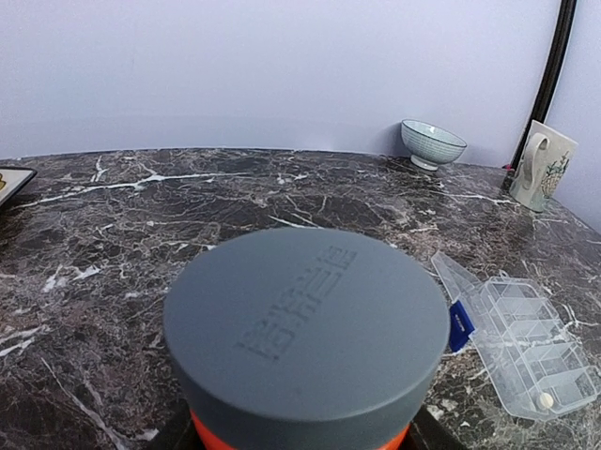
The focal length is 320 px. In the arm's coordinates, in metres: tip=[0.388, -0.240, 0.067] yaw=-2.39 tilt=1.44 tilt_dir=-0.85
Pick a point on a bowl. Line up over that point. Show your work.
Bowl: at (433, 145)
Spot straight below the gripper: (300, 396)
Error right in the image ≈ 0.206 m
Error up in the image ≈ 0.381 m
Image right, in the arm's axes = (cos(yaw), sin(yaw)) = (cos(-2.39), sin(-2.39)) = (-0.731, -0.683)
Image up, in the arm's axes = (-sin(yaw), cos(yaw)) = (0.683, -0.731)
Move = error right × image right + error up × image up = 0.206 × (-0.731, -0.683) + 0.381 × (0.683, -0.731) = (0.110, -0.419) m
Target = tip + move = (0.388, -0.240) + (0.110, -0.419) = (0.498, -0.659) m
Length of the move = √(0.110² + (-0.419)²) = 0.433 m
Already lined up (within 0.02 m)? 0.433 ≥ 0.02, so no
